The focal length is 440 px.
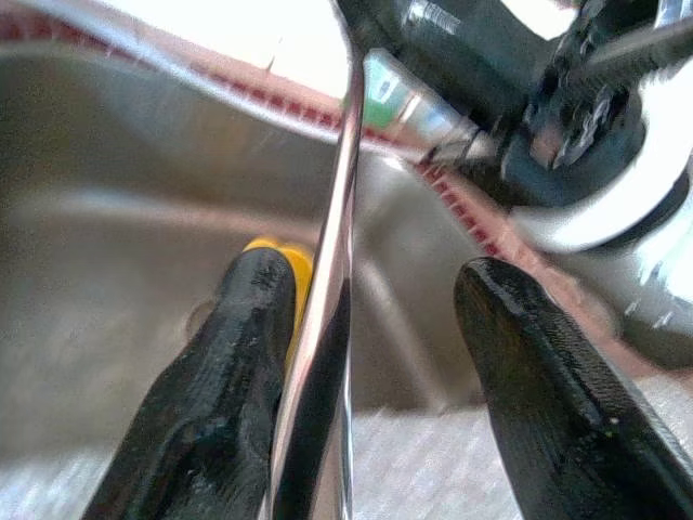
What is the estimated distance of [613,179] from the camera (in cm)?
13.7

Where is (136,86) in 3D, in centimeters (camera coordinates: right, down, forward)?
(-17.1, -13.8, 34.7)

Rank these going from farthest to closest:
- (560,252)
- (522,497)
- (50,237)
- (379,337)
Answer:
(379,337) > (50,237) > (560,252) > (522,497)

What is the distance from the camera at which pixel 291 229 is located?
0.52 metres

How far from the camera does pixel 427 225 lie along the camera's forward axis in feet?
1.63

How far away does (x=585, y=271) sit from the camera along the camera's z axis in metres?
0.17

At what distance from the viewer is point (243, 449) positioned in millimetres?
60

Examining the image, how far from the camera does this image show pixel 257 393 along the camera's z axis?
6.4cm

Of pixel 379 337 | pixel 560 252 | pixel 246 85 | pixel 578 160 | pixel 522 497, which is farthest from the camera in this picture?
pixel 379 337

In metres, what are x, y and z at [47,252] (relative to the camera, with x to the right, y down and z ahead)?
(-0.246, -0.004, 0.352)

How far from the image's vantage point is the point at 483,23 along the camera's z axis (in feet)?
0.37

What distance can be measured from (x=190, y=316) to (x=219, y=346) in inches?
13.73

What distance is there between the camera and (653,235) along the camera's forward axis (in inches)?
6.11

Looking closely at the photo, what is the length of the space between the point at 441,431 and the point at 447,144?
0.366 ft

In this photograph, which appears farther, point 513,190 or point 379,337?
point 379,337

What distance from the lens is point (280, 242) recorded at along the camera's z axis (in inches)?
20.10

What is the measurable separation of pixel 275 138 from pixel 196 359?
15.43 inches

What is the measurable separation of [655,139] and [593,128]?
27 millimetres

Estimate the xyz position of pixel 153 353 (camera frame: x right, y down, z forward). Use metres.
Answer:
(-0.158, 0.077, 0.350)

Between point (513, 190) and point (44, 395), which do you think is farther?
point (44, 395)

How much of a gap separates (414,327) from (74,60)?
394 millimetres

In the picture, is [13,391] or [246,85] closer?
[13,391]

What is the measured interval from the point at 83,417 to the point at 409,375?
0.30m
